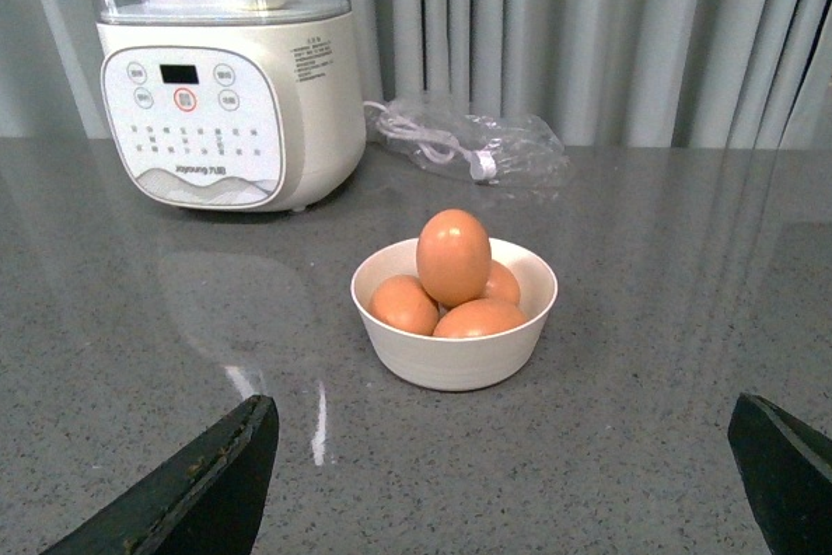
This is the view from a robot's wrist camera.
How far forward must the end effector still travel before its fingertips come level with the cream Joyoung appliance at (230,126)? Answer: 37.7 cm.
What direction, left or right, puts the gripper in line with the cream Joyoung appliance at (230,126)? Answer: Left.
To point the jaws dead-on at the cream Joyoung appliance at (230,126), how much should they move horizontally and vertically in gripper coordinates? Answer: Left: 18.6 cm, then down: 4.4 cm.
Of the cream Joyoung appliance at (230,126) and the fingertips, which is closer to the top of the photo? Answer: The cream Joyoung appliance at (230,126).
